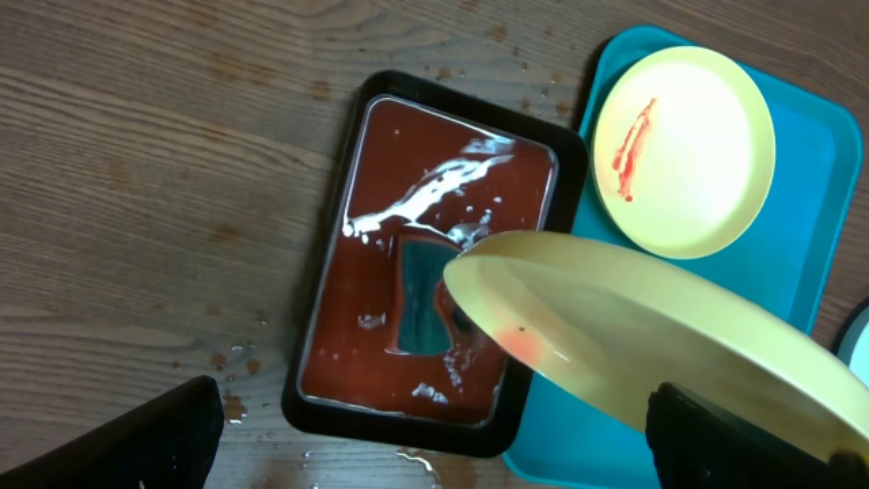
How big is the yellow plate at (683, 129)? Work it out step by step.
Actual size ≈ 19.1 cm
Edges: (684, 46), (684, 257)
Size in the image = 257 - 46 = 211 px
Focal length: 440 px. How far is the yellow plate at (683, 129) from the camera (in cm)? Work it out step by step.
Distance from the camera = focal length * actual size / size in the image = 440 * 19.1 / 211 = 39.8 cm
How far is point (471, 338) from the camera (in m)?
0.378
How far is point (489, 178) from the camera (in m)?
0.372
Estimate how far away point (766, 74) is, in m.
0.413
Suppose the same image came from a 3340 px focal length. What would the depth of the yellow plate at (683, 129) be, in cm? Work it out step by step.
Distance from the camera = focal length * actual size / size in the image = 3340 * 19.1 / 211 = 302.3 cm
